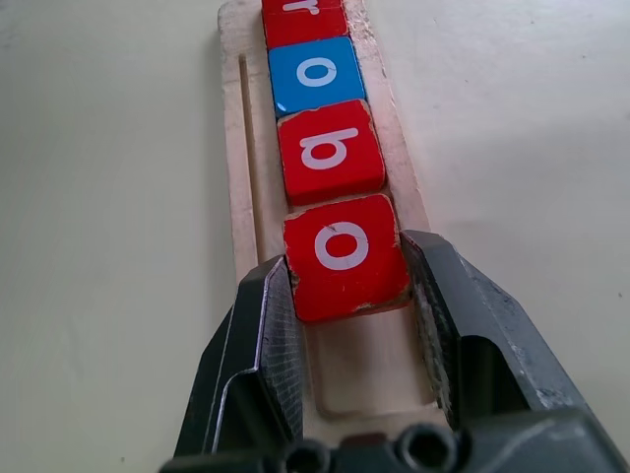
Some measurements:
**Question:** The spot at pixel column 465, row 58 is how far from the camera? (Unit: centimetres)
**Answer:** ~14.8 cm.

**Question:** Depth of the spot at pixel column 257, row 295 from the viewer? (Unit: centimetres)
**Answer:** ~7.9 cm.

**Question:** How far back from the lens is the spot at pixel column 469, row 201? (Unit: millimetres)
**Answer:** ~126 mm.

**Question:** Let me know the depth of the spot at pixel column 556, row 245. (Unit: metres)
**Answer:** ~0.118 m.

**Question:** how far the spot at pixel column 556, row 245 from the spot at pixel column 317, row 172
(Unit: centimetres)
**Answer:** ~7.7 cm.

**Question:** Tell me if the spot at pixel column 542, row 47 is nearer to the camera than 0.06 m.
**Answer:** No.

